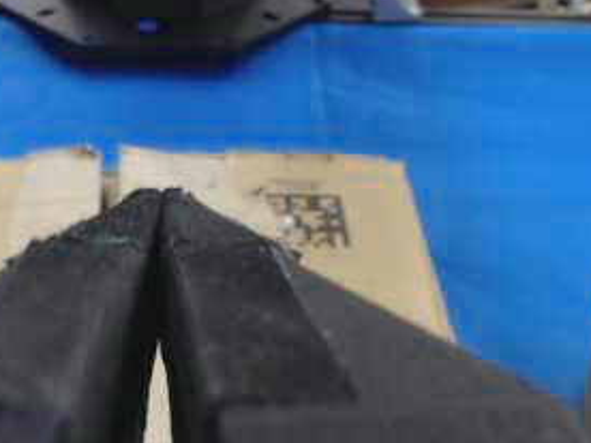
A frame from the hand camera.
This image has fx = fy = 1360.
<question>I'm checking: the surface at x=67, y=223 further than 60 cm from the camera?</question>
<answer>No</answer>
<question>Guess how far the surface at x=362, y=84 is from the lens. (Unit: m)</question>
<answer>0.771 m</answer>
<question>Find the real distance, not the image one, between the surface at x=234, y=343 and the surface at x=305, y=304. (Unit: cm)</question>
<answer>1.2 cm</answer>
